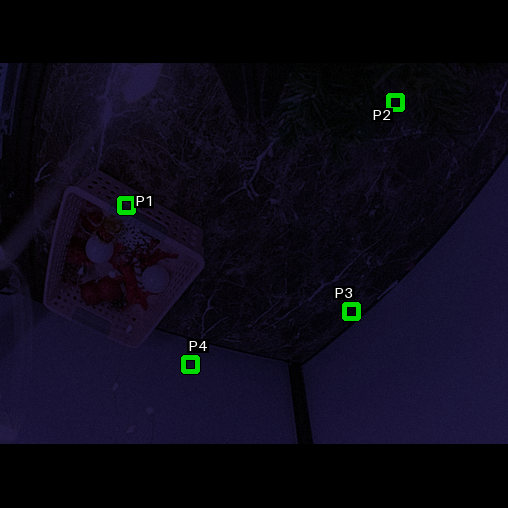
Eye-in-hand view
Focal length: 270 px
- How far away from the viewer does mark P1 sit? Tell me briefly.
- 32.3 centimeters.
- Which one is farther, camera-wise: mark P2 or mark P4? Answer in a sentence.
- Mark P4 is farther.
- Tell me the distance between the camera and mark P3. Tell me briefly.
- About 57.6 centimeters.
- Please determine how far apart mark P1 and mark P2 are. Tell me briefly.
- Roughly 38.8 centimeters.
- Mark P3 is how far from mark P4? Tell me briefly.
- Straight line: 41.0 centimeters.
